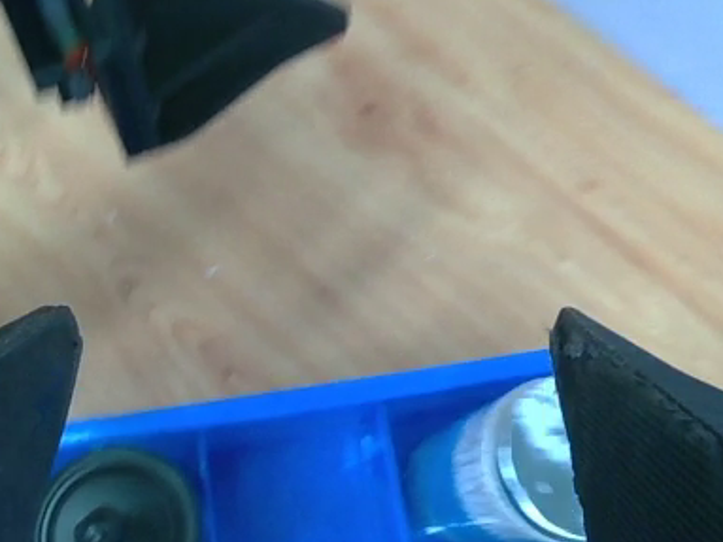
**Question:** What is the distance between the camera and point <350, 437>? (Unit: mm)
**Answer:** Roughly 429 mm

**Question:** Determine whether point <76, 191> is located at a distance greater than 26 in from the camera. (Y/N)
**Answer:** N

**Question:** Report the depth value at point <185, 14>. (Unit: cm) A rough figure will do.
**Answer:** Roughly 21 cm

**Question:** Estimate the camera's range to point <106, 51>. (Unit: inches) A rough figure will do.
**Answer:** Roughly 8 in

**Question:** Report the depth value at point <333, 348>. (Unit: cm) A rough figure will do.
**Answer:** Roughly 45 cm

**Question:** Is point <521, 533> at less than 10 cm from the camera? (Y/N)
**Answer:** N

